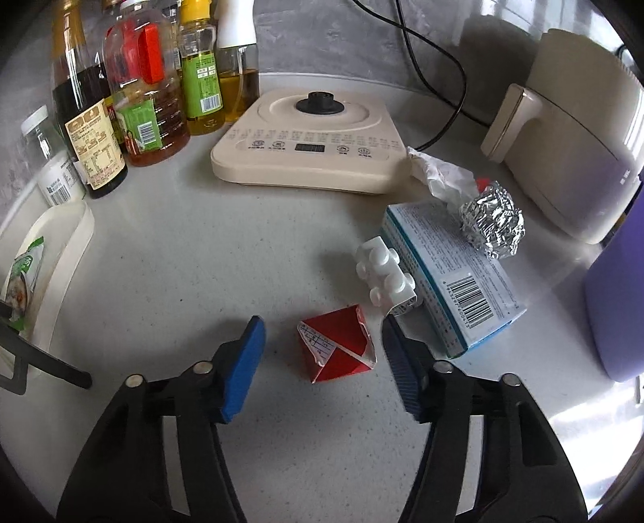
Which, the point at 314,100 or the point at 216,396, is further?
the point at 314,100

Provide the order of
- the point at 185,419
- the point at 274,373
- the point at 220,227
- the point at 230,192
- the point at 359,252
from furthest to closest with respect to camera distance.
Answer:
1. the point at 230,192
2. the point at 220,227
3. the point at 359,252
4. the point at 274,373
5. the point at 185,419

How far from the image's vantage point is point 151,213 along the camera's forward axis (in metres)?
0.171

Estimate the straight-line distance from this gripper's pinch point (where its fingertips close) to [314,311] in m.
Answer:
0.007

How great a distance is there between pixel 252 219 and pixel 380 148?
12.3 cm

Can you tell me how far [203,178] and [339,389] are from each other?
0.201 metres

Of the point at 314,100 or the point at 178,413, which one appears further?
the point at 314,100

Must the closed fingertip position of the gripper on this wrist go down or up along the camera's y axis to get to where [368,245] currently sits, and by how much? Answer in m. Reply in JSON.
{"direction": "up", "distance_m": 0.042}

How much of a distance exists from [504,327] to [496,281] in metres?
0.030

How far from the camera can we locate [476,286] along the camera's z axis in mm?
123

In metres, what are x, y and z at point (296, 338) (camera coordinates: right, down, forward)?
(-0.013, 0.042, 0.124)

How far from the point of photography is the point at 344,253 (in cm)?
15.8

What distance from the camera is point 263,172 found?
170mm

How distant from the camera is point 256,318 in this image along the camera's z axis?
4.29 inches

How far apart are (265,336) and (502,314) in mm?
133

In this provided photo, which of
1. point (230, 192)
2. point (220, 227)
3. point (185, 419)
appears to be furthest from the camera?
point (230, 192)

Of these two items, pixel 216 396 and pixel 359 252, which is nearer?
pixel 216 396

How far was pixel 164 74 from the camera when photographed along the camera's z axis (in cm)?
15.8

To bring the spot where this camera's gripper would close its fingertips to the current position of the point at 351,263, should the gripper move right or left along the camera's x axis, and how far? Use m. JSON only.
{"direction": "right", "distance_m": 0.019}

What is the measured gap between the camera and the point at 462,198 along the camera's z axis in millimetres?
135

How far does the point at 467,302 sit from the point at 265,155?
172mm

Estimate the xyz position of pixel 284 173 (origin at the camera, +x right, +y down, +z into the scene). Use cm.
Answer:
(-2.6, -6.1, 17.1)

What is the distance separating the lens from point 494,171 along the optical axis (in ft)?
0.848

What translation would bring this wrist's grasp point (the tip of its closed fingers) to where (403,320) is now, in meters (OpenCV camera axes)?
(0.047, 0.000, 0.001)

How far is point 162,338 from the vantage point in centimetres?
11.4

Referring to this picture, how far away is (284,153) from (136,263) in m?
0.140

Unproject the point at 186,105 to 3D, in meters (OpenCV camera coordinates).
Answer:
(-0.160, -0.182, 0.221)
